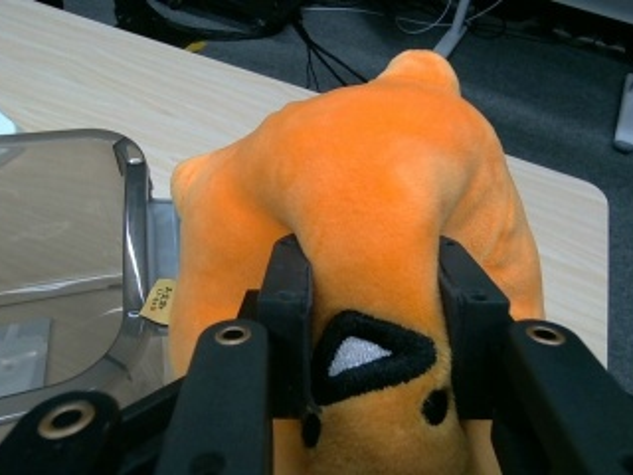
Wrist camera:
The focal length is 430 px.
**Say the depth of the soft plush located at (372, 187). A rough figure will do.**
approx. 3 inches

**Tell me how far it is between the spot at pixel (216, 28) and the spot at pixel (327, 289). A rough figure will do.**
approx. 77 inches

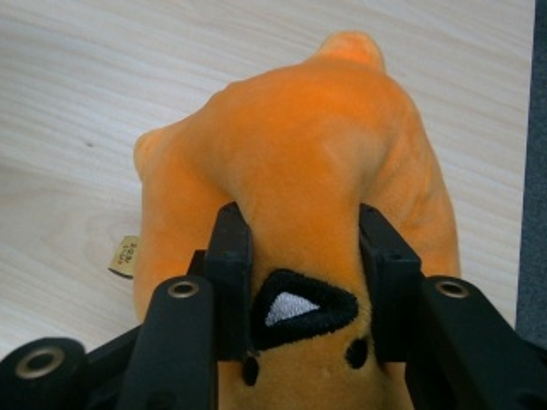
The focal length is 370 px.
**Say the depth of the orange plush toy located at (311, 163). A rough figure will do.**
approx. 3 inches

**Tell me how far it is between the spot at pixel (330, 303) and the spot at pixel (496, 103). A rough figure will do.**
approx. 10 inches

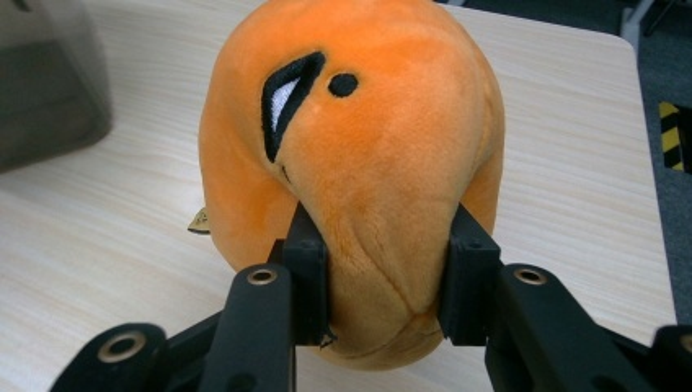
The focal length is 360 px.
**Say the depth of the orange plush toy located at (359, 139). A rough figure will do.**
approx. 3 inches

**Tell me how far it is between the spot at pixel (115, 294) and the spot at pixel (273, 276). A rough figure will do.**
approx. 8 inches

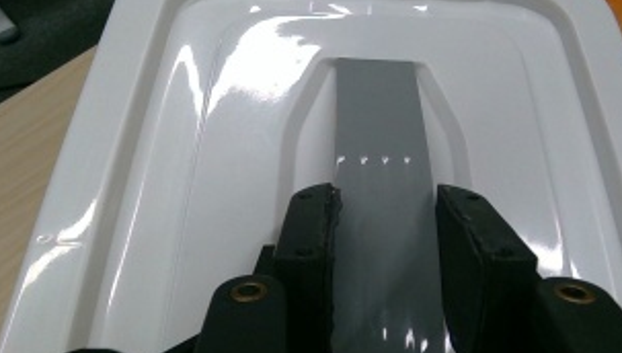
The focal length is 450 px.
**Say the depth of the spot at pixel (419, 165). A rough figure will do.**
approx. 5 inches

**Tell me how far it is between the white lid located at (169, 161) and the spot at pixel (419, 165). A rough figure will do.**
approx. 4 inches

